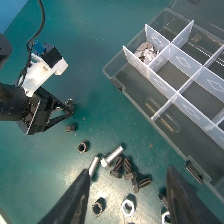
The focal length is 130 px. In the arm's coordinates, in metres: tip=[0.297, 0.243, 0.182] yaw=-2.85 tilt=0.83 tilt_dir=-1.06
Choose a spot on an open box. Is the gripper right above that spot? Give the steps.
Open box: at (201, 147)
Spot straight below the gripper: (141, 164)
Gap right in the image ≈ 0.111 m
Gap up in the image ≈ 0.030 m
Image right, in the arm's axes = (cos(yaw), sin(yaw)) = (cos(-2.85), sin(-2.85)) = (-0.958, -0.287)
Image up, in the arm's axes = (-sin(yaw), cos(yaw)) = (0.287, -0.958)
Move = gap right × image right + gap up × image up = 0.111 × (-0.958, -0.287) + 0.030 × (0.287, -0.958) = (-0.098, -0.061) m
Target = tip + move = (0.297, 0.243) + (-0.098, -0.061) = (0.199, 0.182) m
Distance to move = √((-0.098)² + (-0.061)²) = 0.115 m
Lined up (within 0.02 m)? 0.115 ≥ 0.02, so no
